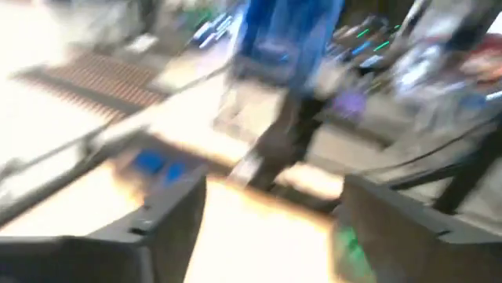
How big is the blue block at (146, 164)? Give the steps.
Physical span ≈ 5.7 cm
Opposite edges: (140, 171), (157, 153)
Apparent span = √((157 - 140)² + (171 - 153)²) = 25 px
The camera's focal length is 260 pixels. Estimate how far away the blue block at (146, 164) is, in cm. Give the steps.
Distance from the camera = focal length × physical span / apparent span = 260 × 5.7 / 25 = 59.3 cm
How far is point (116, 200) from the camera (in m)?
0.510
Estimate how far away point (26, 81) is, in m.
2.520
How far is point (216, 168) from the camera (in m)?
0.648
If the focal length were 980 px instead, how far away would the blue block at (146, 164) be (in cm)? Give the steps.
Distance from the camera = focal length × physical span / apparent span = 980 × 5.7 / 25 = 223.4 cm
